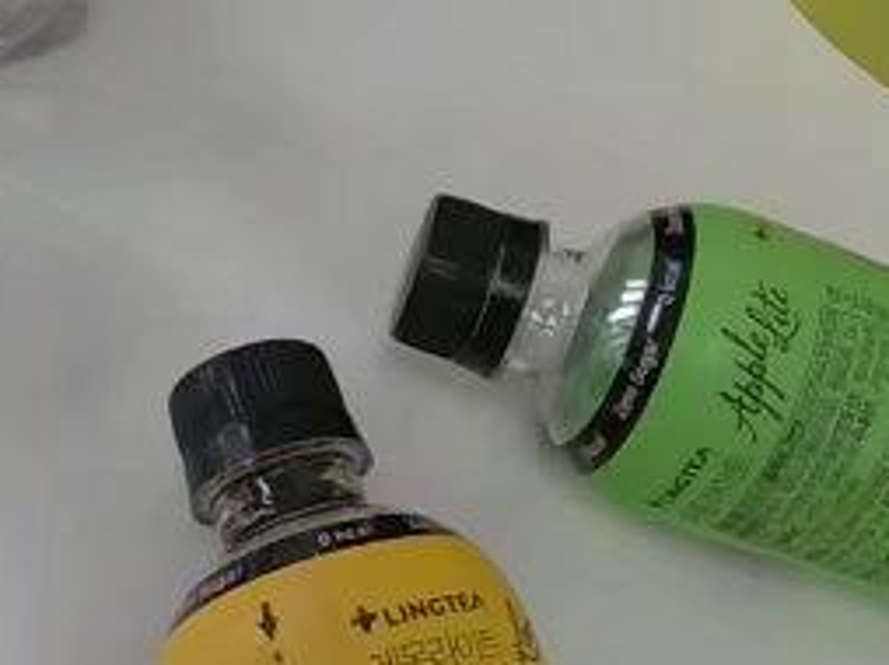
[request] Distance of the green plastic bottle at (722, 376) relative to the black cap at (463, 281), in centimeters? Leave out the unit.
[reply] 5.1
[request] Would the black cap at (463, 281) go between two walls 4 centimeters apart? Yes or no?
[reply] Yes
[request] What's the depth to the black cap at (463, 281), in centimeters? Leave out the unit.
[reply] 25.7
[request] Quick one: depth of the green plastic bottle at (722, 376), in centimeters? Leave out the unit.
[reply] 24.6
